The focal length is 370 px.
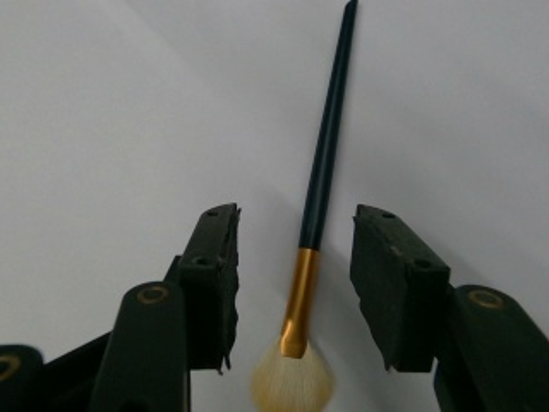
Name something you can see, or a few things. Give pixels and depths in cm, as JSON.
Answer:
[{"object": "makeup brush", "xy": [321, 181], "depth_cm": 13.6}]

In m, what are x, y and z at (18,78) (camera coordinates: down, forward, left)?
(-0.059, 0.166, 0.118)

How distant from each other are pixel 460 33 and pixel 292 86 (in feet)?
0.23

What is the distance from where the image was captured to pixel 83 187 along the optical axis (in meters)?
0.15

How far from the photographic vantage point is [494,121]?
13.9 cm

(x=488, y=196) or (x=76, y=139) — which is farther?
(x=76, y=139)

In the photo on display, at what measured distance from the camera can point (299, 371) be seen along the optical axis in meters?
0.12

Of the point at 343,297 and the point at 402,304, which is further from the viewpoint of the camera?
the point at 343,297

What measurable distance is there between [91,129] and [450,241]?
14.6cm

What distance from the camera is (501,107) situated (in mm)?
141

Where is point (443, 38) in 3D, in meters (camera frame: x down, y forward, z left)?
(-0.067, 0.151, -0.067)

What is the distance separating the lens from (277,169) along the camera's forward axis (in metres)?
0.14

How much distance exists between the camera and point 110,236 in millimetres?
140

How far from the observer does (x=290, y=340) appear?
12.2 centimetres

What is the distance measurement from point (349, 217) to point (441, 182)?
0.04 meters

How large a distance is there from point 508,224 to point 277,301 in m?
0.08

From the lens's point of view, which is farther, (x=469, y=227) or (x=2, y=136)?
(x=2, y=136)

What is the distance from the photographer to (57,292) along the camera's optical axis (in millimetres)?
136
